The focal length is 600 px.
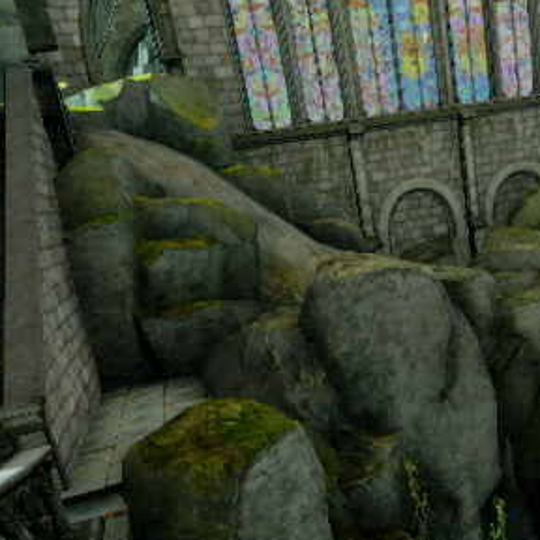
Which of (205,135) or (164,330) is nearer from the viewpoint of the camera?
(164,330)

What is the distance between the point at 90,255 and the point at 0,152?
2879 mm

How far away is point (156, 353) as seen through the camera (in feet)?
45.2

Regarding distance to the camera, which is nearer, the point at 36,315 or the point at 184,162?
the point at 36,315

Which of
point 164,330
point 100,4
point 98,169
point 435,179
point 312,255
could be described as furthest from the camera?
point 100,4

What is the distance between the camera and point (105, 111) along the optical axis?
63.1 feet

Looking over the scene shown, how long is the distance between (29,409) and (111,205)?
7402 mm

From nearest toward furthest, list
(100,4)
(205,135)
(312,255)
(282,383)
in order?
(282,383) < (312,255) < (205,135) < (100,4)

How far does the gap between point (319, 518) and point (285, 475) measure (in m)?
0.93

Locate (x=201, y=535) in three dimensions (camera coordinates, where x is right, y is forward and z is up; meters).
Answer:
(-0.81, 6.99, -3.19)

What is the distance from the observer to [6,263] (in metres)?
10.9

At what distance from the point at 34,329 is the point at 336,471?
5.12 meters

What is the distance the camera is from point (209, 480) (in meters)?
7.26

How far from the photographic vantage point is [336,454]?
9.72 metres

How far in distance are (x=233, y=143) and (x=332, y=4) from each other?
21.6 feet

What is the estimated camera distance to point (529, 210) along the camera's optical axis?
25.0 meters

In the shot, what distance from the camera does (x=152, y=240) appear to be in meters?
15.4

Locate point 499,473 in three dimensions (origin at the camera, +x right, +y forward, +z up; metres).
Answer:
(4.60, 11.00, -4.07)

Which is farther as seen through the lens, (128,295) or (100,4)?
(100,4)

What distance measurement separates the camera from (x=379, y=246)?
24.9 metres

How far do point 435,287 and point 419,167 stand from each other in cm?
1614

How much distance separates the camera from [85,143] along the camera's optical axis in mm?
16955

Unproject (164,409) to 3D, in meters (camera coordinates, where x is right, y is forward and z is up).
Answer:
(-1.97, 11.68, -2.73)
